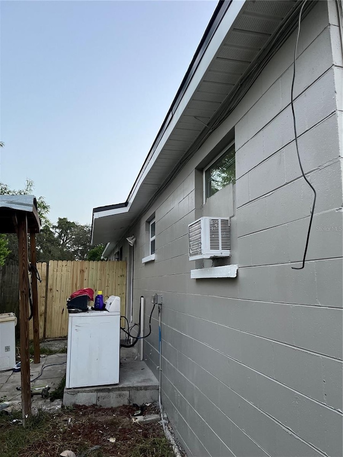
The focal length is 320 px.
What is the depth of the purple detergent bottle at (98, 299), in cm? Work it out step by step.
Endpoints: (99, 290), (99, 310)
Actual span ≈ 29.4 cm
Span in pixels = 310 - 290 = 20 px
Depth = focal length * actual span / span in pixels = 320 * 29.4 / 20 = 470.4 cm
